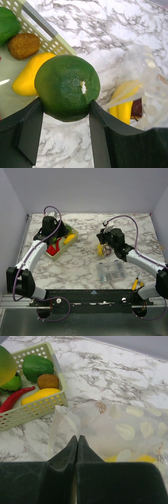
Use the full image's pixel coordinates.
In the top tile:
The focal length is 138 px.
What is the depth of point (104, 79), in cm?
42.8
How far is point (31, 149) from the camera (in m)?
0.106
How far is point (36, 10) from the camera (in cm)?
34.3
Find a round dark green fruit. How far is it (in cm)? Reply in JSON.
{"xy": [66, 87], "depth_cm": 12.7}
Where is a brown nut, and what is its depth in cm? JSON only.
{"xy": [23, 45], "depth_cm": 27.7}
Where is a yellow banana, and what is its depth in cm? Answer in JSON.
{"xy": [123, 101], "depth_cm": 37.8}
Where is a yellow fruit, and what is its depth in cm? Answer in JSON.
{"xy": [28, 75], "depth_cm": 27.5}
